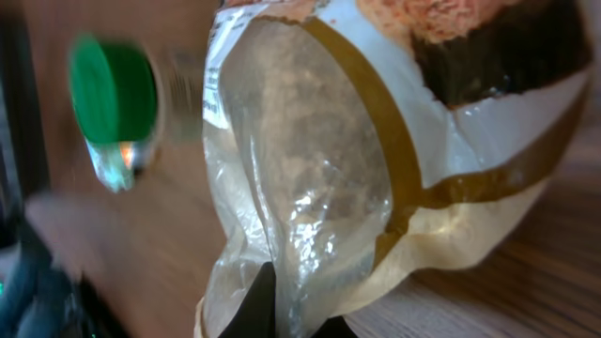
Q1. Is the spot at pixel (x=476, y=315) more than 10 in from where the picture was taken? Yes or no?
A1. no

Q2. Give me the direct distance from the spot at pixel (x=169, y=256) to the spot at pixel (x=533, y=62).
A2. 13.5 in

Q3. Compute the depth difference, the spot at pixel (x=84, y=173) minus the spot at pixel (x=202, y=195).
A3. 7.0 in

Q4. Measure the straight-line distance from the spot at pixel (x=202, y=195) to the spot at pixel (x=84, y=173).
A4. 11.5 in

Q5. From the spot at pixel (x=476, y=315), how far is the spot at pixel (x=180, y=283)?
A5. 11.0 in

